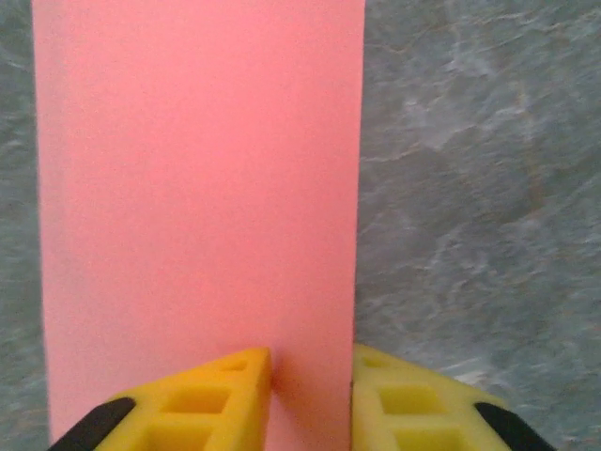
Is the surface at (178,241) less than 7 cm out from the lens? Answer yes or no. no
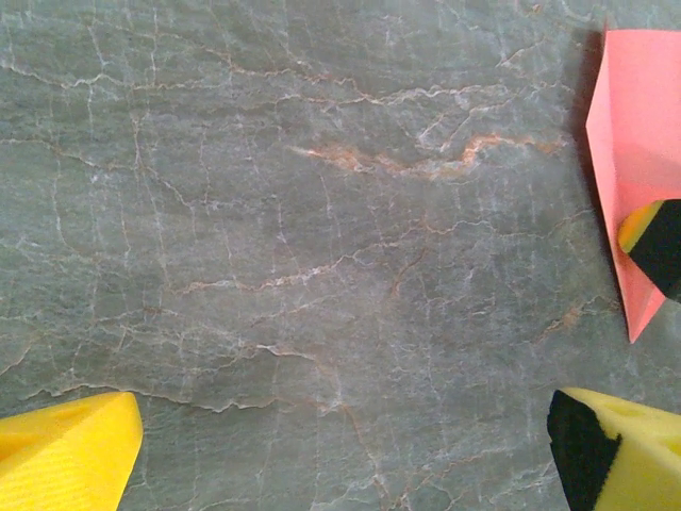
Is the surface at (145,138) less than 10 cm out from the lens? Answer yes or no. no
